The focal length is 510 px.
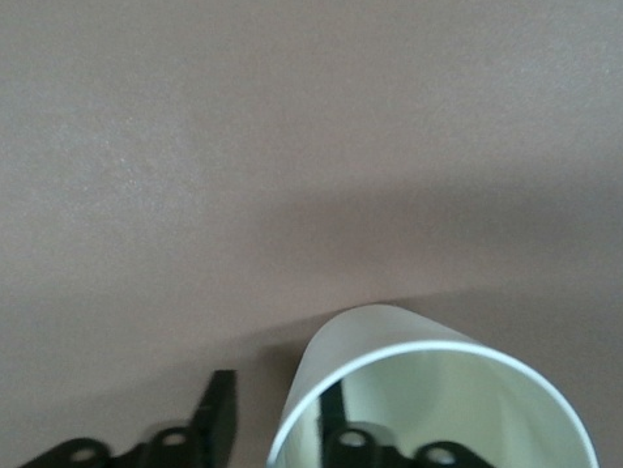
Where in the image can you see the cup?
(408,360)

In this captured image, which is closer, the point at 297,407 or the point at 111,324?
the point at 297,407

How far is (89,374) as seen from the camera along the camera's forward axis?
0.194 meters

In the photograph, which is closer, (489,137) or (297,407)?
(297,407)

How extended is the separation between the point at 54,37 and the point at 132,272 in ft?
0.300

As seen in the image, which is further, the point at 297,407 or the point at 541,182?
the point at 541,182

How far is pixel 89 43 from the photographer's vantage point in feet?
0.602

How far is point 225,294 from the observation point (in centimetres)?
19.3

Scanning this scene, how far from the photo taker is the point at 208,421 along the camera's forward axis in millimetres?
135

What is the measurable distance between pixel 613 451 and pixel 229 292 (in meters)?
0.165

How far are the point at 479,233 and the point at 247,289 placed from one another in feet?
0.298

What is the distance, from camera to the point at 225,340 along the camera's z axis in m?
0.194

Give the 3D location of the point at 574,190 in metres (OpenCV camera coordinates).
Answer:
(0.100, -0.017, 0.192)

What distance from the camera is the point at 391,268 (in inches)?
7.61

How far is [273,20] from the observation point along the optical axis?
0.184 m

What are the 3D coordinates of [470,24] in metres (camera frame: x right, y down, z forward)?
(0.059, -0.078, 0.186)

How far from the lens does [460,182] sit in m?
0.191

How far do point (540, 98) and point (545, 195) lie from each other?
36 mm
